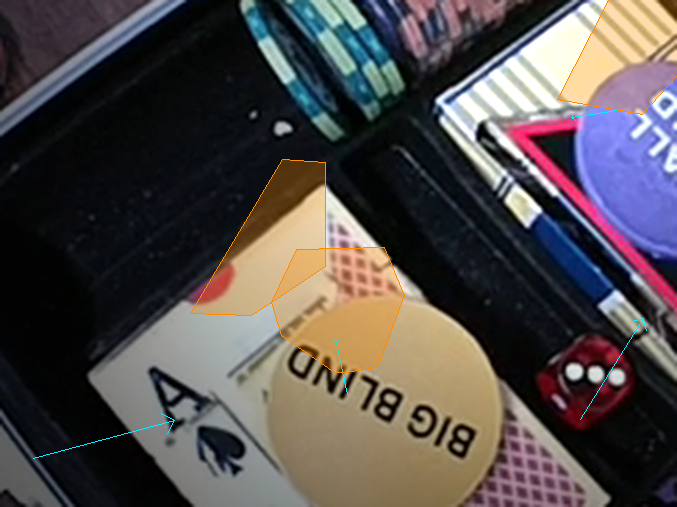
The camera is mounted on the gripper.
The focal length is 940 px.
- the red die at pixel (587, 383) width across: 1.9 cm
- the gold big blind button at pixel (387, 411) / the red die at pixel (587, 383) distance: 4.6 cm
